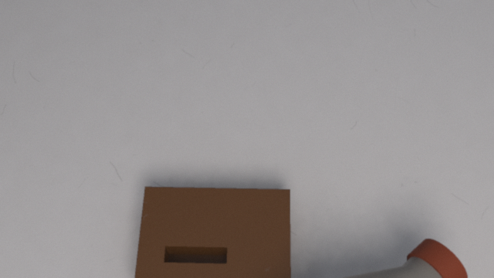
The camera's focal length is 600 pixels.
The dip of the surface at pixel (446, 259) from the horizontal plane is 3°.
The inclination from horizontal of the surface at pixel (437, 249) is 24°.
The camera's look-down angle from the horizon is 62°.
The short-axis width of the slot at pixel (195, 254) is 0.4 in.
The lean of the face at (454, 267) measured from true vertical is 66°.
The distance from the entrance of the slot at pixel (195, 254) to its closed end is 0.6 in.
